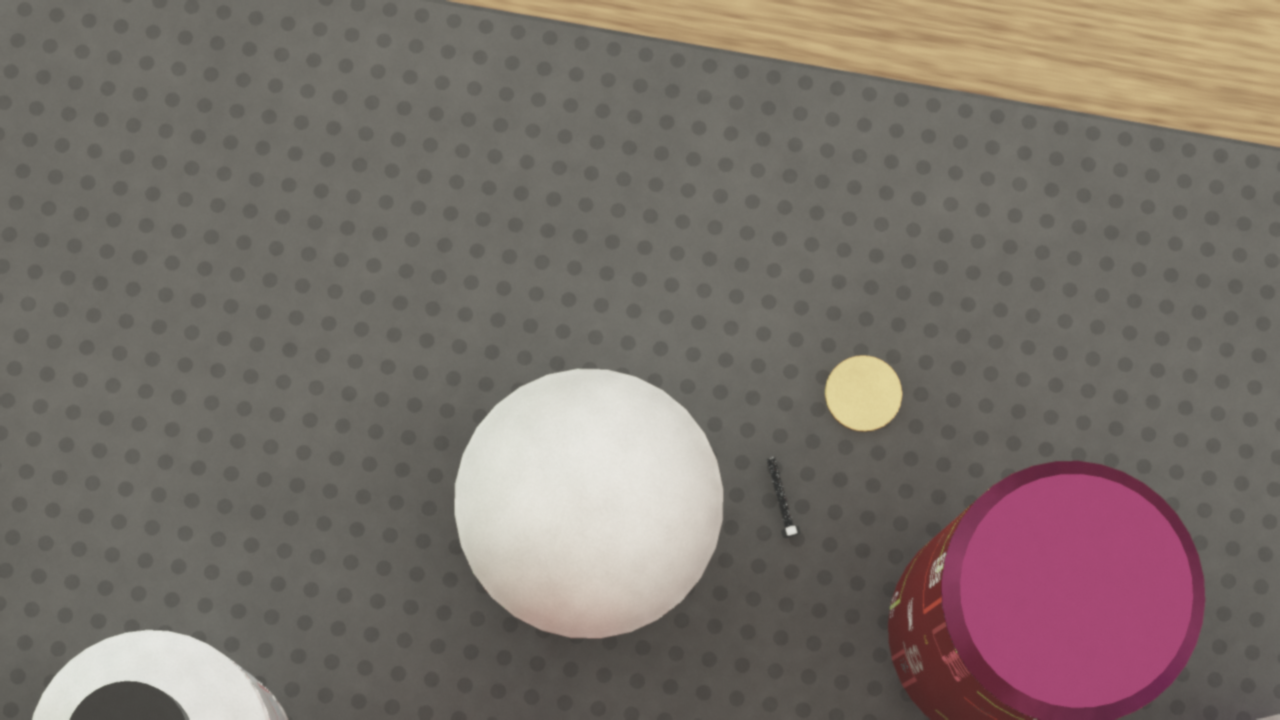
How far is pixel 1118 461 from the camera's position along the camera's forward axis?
0.858m

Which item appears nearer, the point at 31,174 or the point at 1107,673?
the point at 1107,673

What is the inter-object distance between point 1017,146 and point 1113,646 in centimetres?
20.0

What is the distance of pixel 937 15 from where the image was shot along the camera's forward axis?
1.831m

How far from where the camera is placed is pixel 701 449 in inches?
31.49

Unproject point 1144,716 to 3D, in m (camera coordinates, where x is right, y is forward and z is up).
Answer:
(0.145, 0.845, -0.102)

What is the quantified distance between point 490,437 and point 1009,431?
161mm

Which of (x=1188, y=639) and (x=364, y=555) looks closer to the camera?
(x=1188, y=639)

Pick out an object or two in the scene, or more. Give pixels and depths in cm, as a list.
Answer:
- bolt [782, 501]: 84.9 cm
- ball [588, 503]: 77.6 cm

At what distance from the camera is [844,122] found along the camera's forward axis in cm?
87.3

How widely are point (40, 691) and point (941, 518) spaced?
10.35 inches

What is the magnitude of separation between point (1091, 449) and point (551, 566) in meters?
0.176

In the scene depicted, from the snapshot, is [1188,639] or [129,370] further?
[129,370]

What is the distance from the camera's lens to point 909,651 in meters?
0.803

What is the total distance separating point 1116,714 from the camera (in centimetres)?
72.6

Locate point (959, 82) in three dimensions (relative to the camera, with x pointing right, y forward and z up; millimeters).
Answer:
(198, 1824, 172)

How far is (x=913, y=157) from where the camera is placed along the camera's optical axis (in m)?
0.872

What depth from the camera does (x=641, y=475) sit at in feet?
2.559
